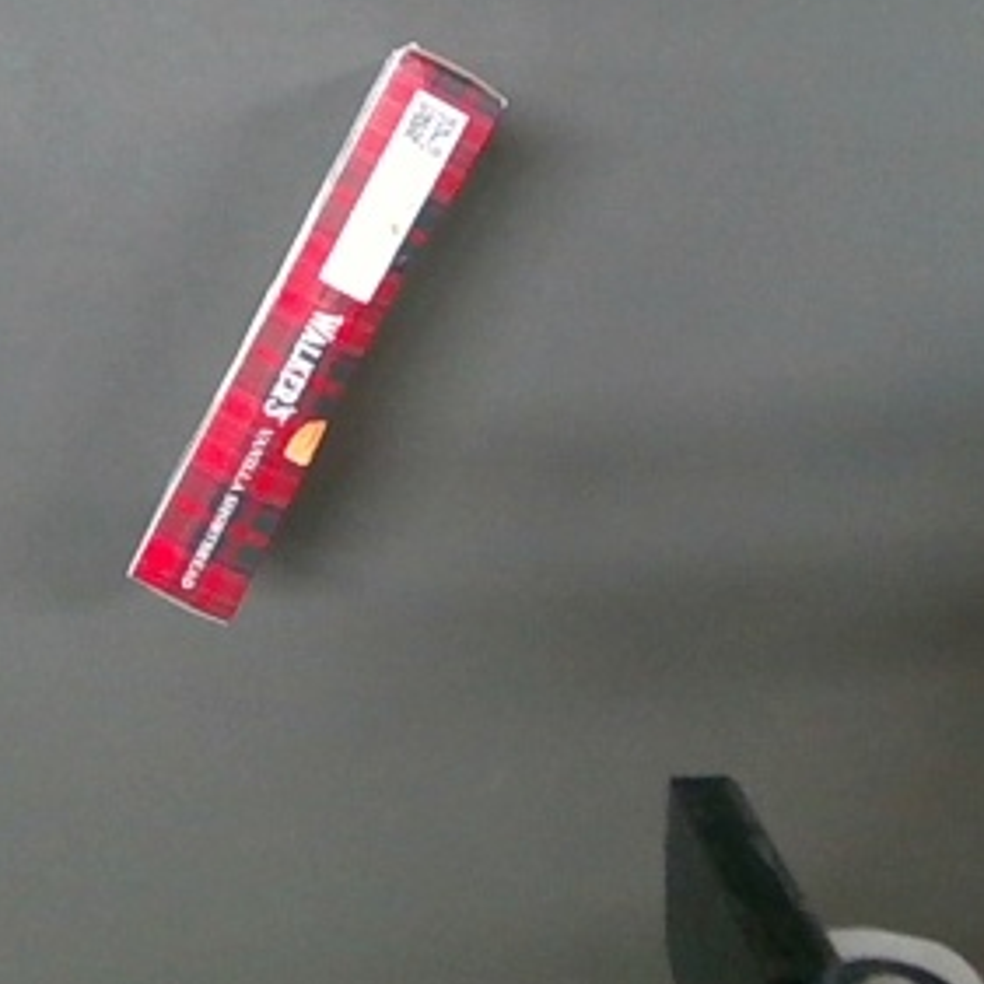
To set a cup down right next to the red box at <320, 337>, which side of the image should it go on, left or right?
Left
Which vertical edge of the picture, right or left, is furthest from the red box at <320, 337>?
Right
